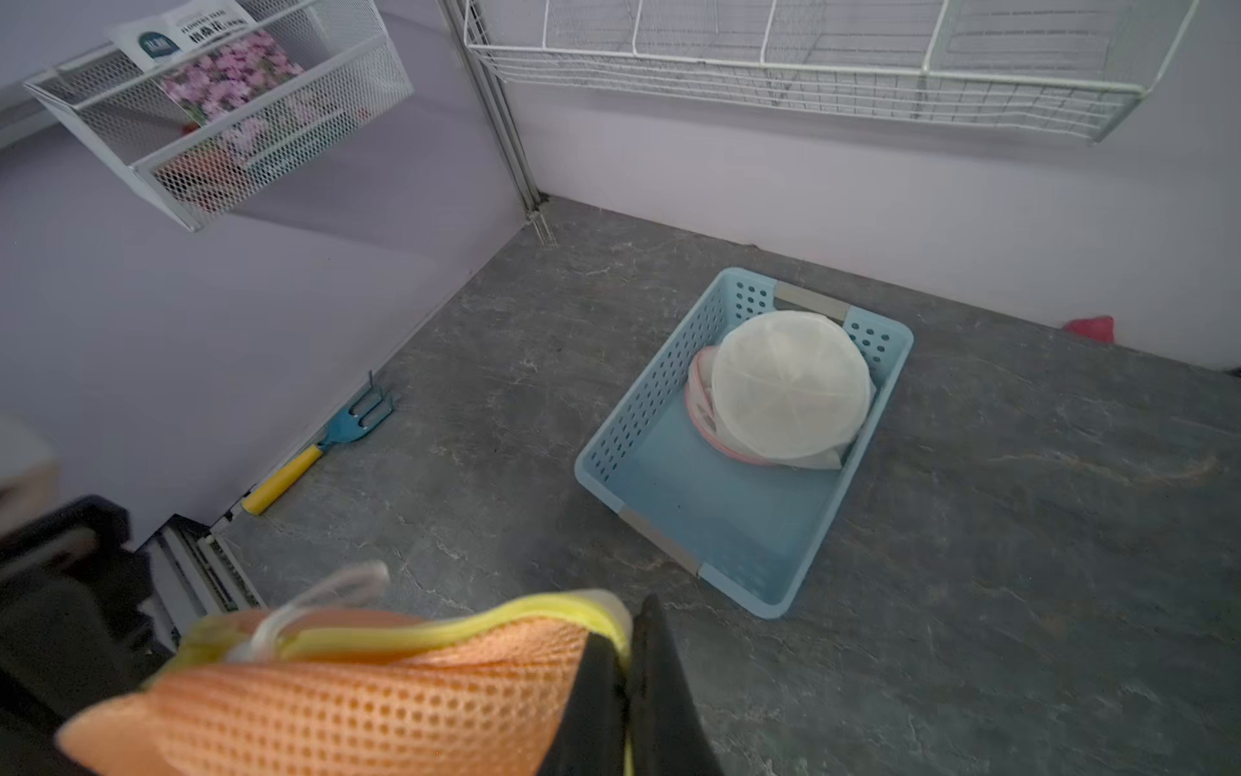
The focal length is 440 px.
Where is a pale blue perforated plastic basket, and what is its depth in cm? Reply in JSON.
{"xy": [739, 518], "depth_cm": 43.3}
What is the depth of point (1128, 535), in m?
0.369
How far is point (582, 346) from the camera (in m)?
0.605
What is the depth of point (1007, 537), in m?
0.384
